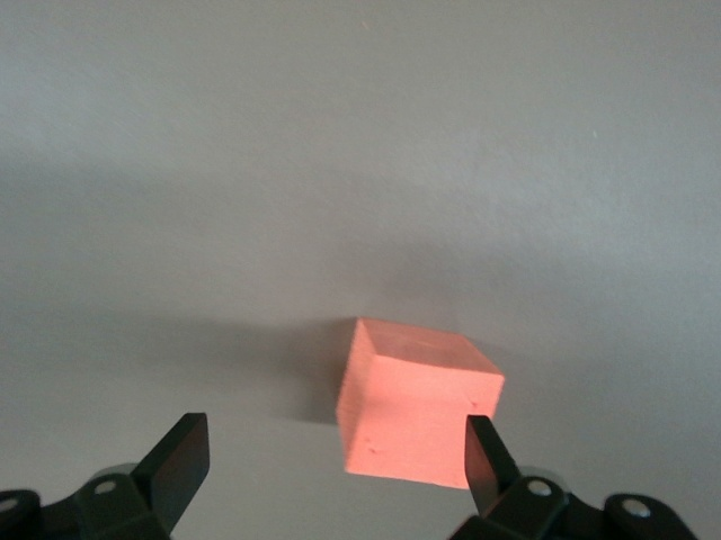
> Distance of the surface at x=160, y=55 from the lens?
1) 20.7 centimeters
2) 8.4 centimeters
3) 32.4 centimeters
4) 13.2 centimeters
1
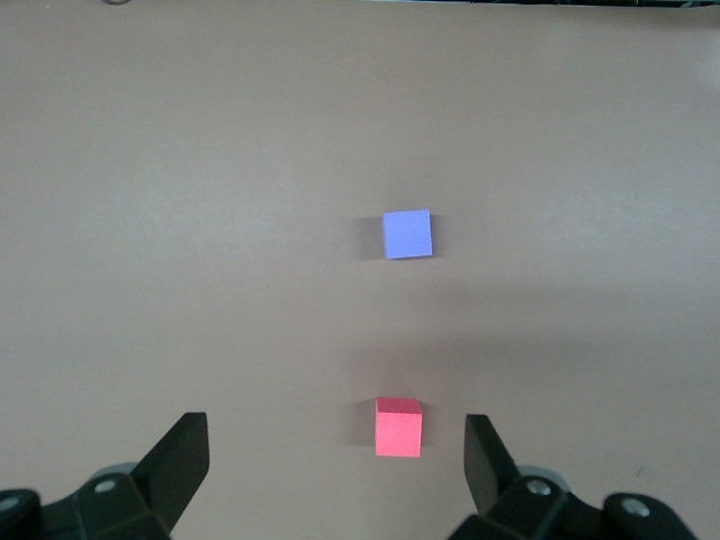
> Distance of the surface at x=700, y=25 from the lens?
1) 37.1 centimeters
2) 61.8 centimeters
2
